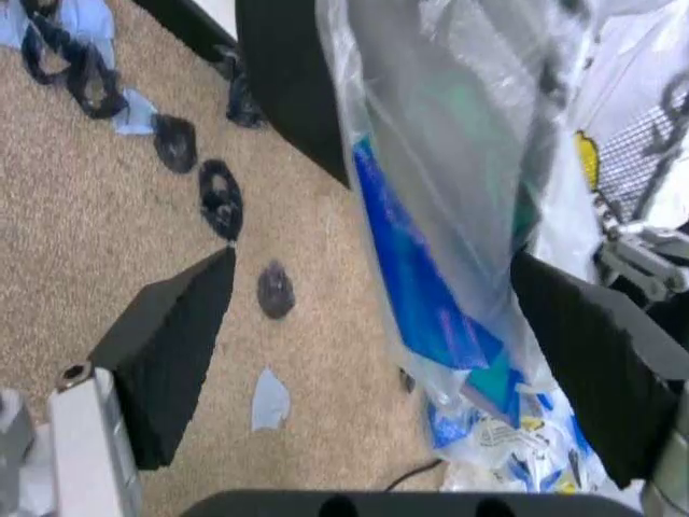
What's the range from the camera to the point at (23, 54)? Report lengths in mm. Approximately 323 millimetres.
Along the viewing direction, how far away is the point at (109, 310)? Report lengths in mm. Approximately 340 millimetres.
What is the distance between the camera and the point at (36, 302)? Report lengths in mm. Approximately 300 millimetres.
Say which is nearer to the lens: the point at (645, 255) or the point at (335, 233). The point at (645, 255).
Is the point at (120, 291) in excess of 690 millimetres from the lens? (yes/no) No.
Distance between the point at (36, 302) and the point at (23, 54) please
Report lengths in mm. Approximately 176 millimetres.
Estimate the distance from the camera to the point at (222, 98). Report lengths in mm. Approximately 489 millimetres.
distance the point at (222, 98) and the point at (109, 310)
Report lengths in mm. Approximately 263 millimetres.
